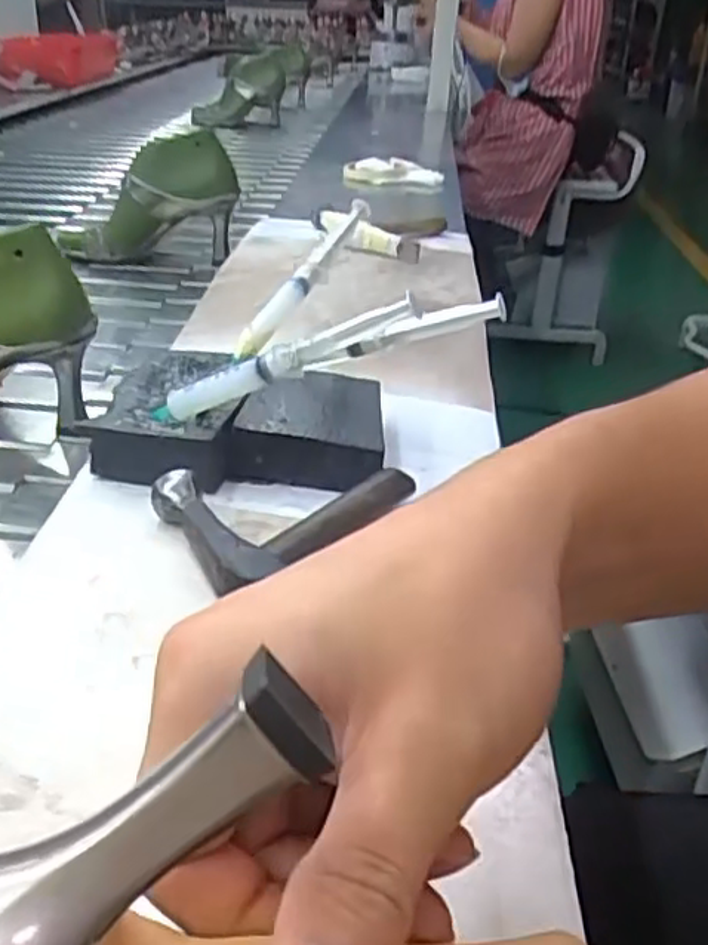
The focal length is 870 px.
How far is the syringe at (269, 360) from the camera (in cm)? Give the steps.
Edge pixels: (154, 416), (412, 300)
Physical size ≈ 15.2 cm
Size in pixels = √((412 - 154)² + (416 - 300)²) = 283 px
Distance from the camera = focal length · physical size / size in pixels = 870 · 15.2 / 283 = 46.7 cm
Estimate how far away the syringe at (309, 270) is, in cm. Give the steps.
Edge pixels: (367, 205), (237, 358)
Physical size ≈ 14.0 cm
Size in pixels = √((367 - 237)² + (358 - 205)²) = 201 px
Distance from the camera = focal length · physical size / size in pixels = 870 · 14.0 / 201 = 60.6 cm
